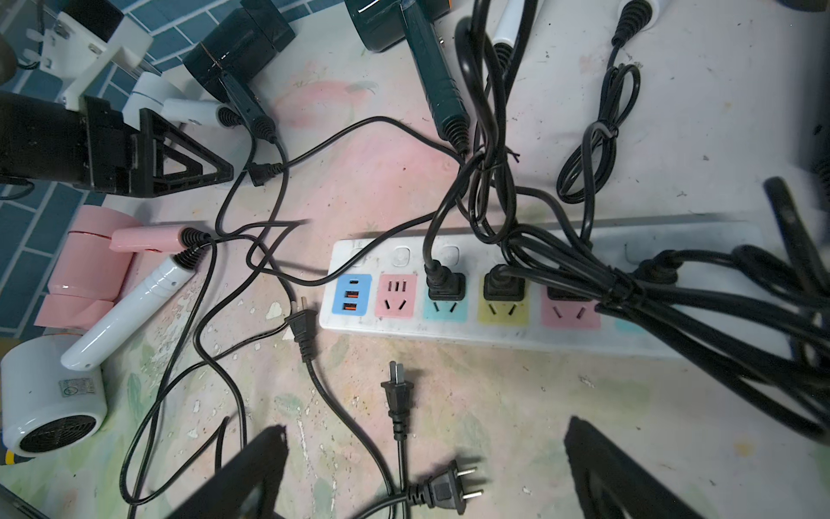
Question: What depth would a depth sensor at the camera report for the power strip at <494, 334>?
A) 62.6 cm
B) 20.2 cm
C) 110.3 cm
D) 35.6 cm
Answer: B

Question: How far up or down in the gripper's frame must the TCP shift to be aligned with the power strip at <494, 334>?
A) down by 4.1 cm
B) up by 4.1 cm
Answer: A

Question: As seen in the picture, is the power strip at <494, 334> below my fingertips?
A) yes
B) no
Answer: B

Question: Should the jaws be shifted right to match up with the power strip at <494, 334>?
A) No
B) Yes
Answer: B

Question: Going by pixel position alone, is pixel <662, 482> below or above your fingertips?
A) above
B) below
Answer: B

